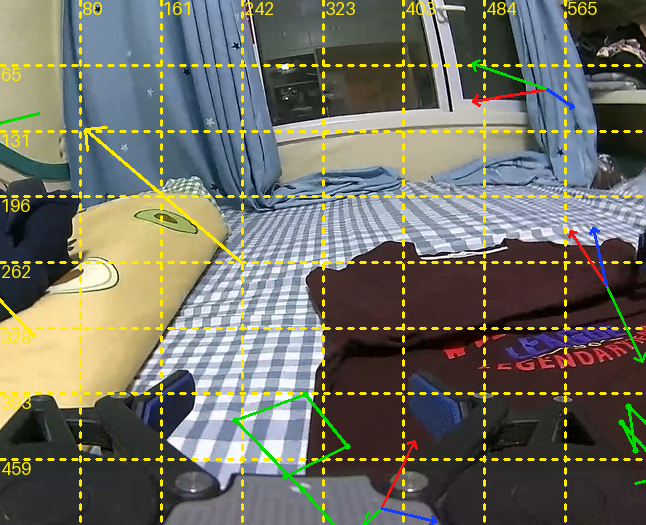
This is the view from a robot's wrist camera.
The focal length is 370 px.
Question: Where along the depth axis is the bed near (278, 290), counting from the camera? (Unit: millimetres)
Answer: Roughly 567 mm.

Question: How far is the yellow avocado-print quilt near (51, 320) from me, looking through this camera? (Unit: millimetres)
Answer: Roughly 306 mm.

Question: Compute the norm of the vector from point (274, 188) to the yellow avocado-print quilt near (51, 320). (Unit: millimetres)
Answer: Roughly 1146 mm.

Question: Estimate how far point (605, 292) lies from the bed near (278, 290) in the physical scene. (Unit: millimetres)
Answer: Roughly 472 mm.

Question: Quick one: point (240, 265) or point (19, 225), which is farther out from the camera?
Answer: Point (240, 265).

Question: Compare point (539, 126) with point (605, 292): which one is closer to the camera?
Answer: Point (605, 292).

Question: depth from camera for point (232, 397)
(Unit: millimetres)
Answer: Roughly 320 mm.

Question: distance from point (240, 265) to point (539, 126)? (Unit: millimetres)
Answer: Roughly 1323 mm.

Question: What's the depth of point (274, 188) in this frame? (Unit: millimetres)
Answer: Roughly 1393 mm.

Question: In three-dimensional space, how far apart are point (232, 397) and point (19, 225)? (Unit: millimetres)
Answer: Roughly 350 mm.

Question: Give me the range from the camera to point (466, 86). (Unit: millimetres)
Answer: Roughly 1452 mm.

